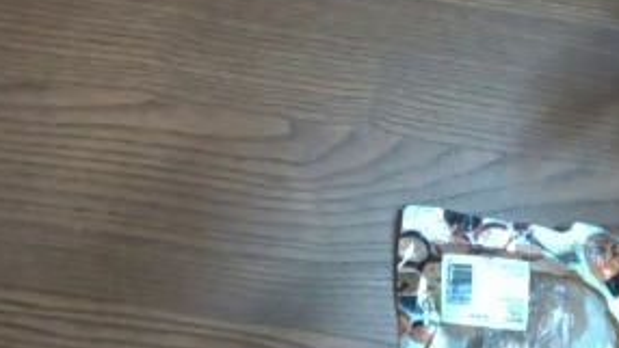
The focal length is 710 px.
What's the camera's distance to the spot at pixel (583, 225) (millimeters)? That's 406 millimeters.
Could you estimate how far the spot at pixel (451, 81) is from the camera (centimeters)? The depth is 43 centimeters.
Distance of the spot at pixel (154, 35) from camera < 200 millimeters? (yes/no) No
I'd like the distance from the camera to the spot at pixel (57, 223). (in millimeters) It's roughly 413 millimeters from the lens.
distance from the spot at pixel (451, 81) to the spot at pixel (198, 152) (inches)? Looks like 6 inches.
